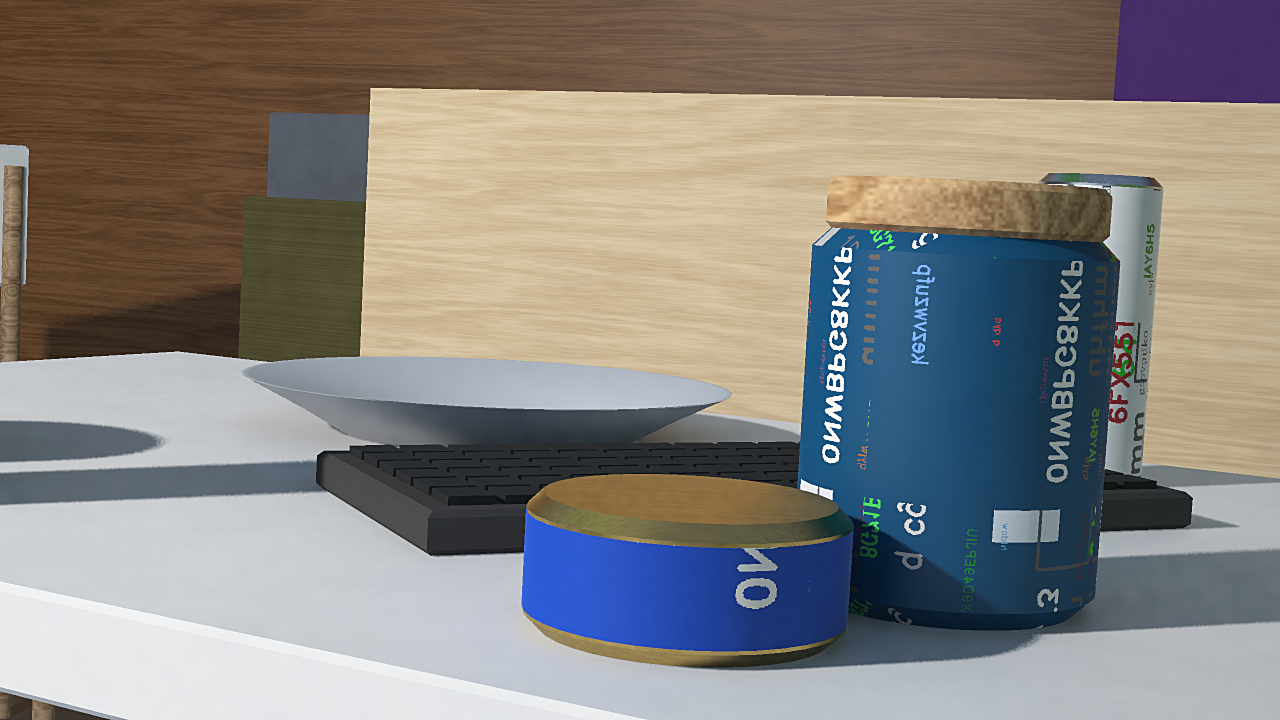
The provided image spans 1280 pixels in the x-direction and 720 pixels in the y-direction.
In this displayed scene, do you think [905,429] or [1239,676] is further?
[905,429]

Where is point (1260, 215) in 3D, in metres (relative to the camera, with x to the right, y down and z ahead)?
(0.356, -0.083, 1.025)

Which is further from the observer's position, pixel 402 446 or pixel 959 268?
pixel 402 446

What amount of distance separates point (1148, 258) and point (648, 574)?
0.411m

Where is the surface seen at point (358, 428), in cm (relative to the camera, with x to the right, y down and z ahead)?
(-12.3, 3.0, 77.9)

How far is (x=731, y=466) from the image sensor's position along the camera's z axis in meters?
0.653

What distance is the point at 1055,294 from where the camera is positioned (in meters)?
0.475

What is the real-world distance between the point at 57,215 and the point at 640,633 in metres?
3.378

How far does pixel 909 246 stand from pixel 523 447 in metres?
0.237

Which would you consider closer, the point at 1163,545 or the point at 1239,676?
the point at 1239,676

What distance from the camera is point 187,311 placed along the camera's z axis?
3.500 metres

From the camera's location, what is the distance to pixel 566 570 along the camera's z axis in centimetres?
43.7

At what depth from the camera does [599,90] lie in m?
3.210

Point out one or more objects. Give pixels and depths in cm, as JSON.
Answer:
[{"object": "jar", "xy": [962, 395], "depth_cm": 47.3}, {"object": "plate", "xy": [484, 391], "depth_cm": 92.3}]

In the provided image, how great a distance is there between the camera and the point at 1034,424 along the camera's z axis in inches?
18.74

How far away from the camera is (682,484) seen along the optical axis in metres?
0.486

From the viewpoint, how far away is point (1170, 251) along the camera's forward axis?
1.051 metres

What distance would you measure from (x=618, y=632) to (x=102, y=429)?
16.73 inches
